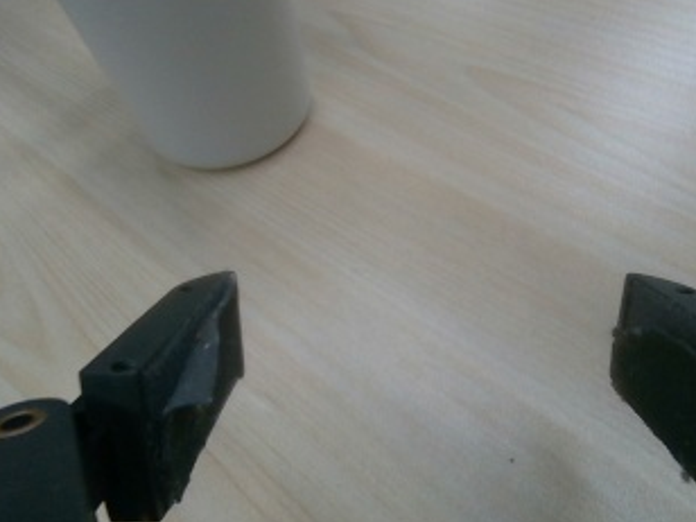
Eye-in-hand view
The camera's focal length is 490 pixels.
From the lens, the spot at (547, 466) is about 120 mm away.
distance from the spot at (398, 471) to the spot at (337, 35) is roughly 205 mm
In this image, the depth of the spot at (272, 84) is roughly 182 mm.
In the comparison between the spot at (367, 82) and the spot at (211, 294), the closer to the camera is the spot at (211, 294).
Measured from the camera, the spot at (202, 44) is 162 mm away.
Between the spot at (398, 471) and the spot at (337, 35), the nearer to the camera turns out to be the spot at (398, 471).
